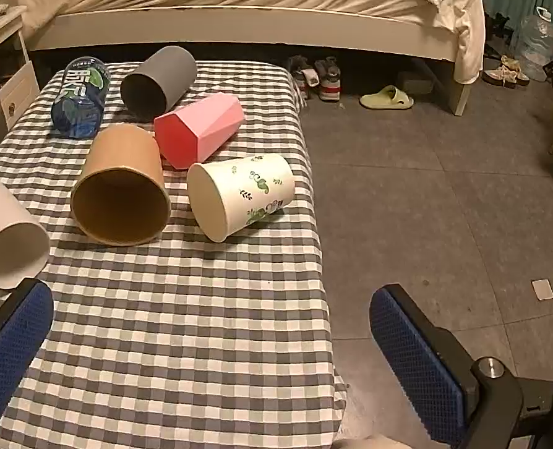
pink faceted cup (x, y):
column 201, row 126
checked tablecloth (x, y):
column 189, row 352
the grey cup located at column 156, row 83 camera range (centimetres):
43.4
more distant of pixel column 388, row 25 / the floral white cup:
pixel column 388, row 25
